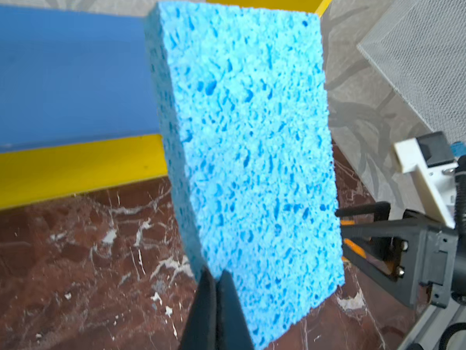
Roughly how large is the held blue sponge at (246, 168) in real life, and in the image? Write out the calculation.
True size ≈ 12.1 cm
Edge pixels: (230, 6), (265, 347)
Size in pixels = √((265 − 230)² + (347 − 6)²) = 343 px
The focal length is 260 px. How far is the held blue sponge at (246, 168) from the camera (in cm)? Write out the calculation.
Distance from the camera = focal length × true size ÷ size in pixels = 260 × 12.1 ÷ 343 = 9.2 cm
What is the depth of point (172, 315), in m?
0.35
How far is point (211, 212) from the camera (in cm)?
9.2
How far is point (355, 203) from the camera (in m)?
0.59
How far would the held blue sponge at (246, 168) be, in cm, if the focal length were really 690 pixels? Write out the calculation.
Distance from the camera = focal length × true size ÷ size in pixels = 690 × 12.1 ÷ 343 = 24.3 cm
